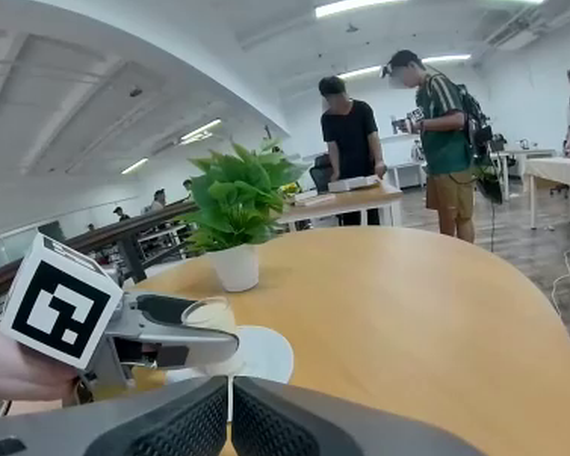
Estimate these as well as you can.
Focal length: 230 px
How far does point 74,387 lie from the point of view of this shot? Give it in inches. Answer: approximately 4.3 in
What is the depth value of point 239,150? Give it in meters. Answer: approximately 0.386 m
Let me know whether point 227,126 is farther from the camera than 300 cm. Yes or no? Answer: yes
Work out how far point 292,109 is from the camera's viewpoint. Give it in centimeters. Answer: approximately 566.3 cm
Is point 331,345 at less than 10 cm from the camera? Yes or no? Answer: no
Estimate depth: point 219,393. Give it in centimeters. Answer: approximately 8.1 cm
